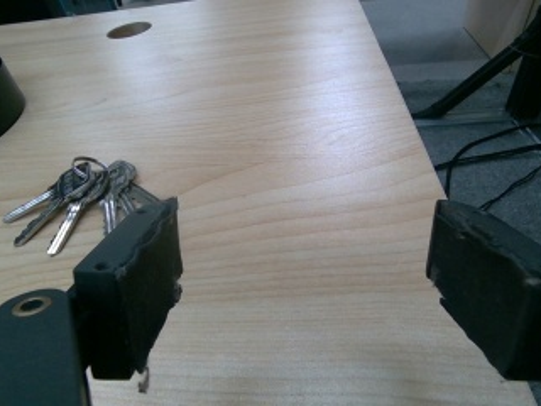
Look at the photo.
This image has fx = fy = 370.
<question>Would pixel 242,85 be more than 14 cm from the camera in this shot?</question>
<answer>Yep</answer>
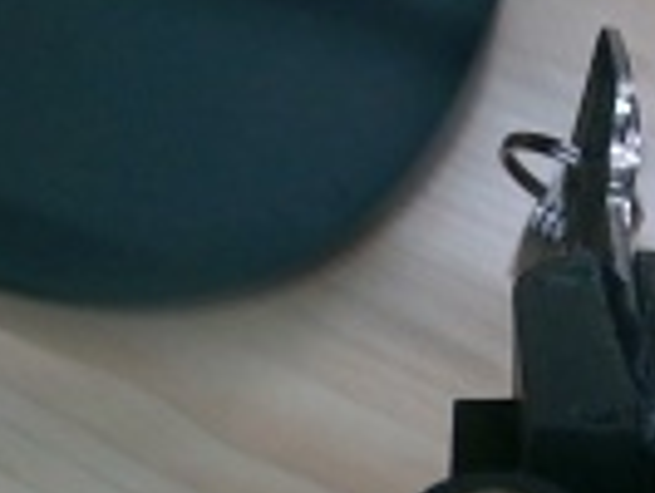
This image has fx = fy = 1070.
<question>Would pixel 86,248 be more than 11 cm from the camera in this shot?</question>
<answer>Yep</answer>
